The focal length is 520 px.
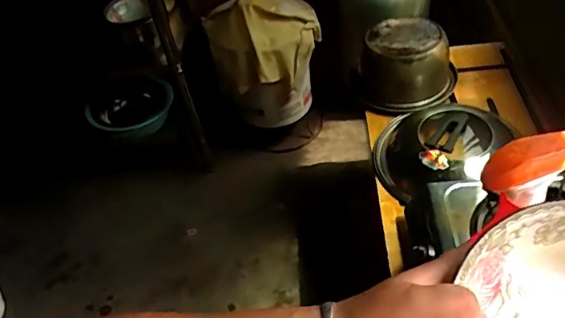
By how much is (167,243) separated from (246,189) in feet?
1.04

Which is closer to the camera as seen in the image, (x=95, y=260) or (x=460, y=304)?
(x=460, y=304)

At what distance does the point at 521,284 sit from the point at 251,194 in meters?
1.46

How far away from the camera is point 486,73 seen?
4.765 feet

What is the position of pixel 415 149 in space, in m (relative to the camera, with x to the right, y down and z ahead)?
(0.295, -0.020, 1.143)

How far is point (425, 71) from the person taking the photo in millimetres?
1277

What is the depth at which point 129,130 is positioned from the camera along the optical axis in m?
1.73

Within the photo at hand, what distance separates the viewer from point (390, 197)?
1.11 m

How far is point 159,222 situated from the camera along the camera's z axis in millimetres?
1700

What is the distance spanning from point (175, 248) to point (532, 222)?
4.824 ft

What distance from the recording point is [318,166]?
1.81 metres

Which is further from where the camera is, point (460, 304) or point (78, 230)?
point (78, 230)

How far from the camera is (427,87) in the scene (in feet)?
4.22

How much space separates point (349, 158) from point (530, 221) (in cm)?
149.9

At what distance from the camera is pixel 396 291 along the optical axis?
295 millimetres

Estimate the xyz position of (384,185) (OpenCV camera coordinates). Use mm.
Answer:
(220, 57, 1110)

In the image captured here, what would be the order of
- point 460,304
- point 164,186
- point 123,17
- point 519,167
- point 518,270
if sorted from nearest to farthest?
point 460,304 → point 518,270 → point 519,167 → point 123,17 → point 164,186

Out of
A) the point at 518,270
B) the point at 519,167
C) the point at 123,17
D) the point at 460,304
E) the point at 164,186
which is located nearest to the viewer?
the point at 460,304

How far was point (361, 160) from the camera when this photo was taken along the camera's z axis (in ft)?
5.89

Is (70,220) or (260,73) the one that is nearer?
(260,73)

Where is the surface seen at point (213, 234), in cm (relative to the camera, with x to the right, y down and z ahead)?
(-22.3, 24.5, 169.9)

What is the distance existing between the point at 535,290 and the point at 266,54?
132.0 centimetres

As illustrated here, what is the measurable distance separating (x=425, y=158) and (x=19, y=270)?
1.34 meters
